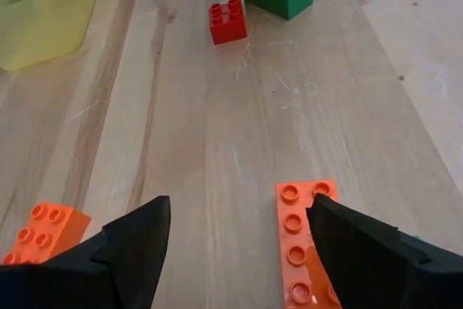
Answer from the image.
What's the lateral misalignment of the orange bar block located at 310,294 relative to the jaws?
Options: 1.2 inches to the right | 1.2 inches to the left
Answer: 1.2 inches to the right
